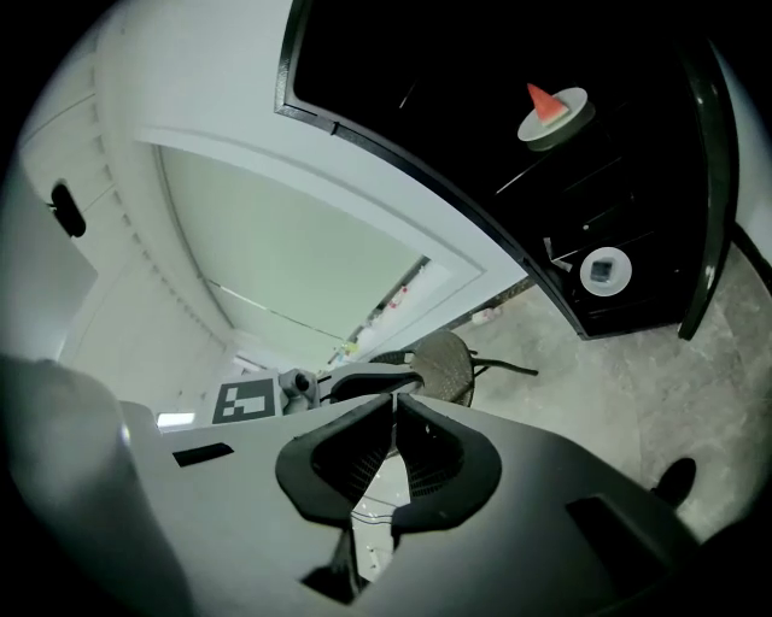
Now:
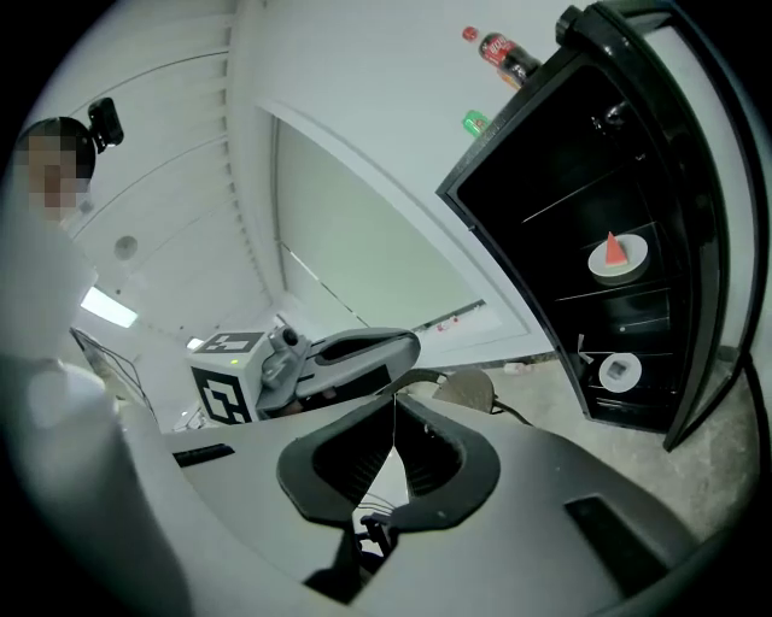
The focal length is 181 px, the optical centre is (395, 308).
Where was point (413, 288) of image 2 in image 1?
[348, 272]
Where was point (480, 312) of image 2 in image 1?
[427, 271]
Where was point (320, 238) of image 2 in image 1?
[236, 256]
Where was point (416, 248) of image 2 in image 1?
[332, 226]
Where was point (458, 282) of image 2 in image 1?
[391, 244]
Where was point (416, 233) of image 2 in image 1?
[325, 208]
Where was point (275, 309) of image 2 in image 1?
[232, 351]
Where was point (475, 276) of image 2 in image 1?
[401, 228]
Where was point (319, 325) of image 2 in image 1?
[283, 352]
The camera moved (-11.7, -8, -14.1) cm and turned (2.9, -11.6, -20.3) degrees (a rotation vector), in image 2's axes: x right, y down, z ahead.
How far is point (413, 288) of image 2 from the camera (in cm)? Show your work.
Same point in image 1: (348, 272)
Lens distortion: small
Without the rotation = (348, 272) rotated by (-2.9, 11.6, 20.3) degrees = (398, 275)
Parallax in x = 398 - 413 = -15 px
Pixels from centre = 398 - 395 = 3 px
Depth = (focal length · move right - pixels from centre · move ahead) / parallax = (181 · (-11.7) - 3 · (-14.1)) / (-15) = (-2117.7 - (-42.3)) / (-15) = -2075.4 / (-15) = 138.4 cm
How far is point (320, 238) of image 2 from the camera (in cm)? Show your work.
Same point in image 1: (236, 256)
Lens distortion: too large to triangulate
Depth by eye ≈ 156.4 cm
